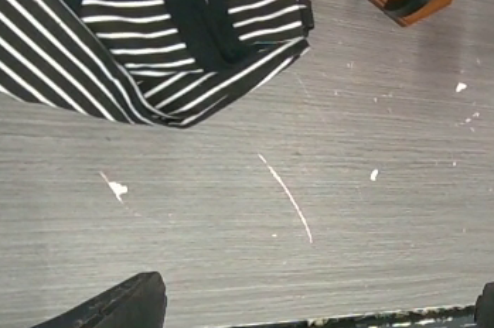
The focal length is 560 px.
**From the tips of the fingers, how far is it to the striped cloth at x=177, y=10?**
Around 24 cm.

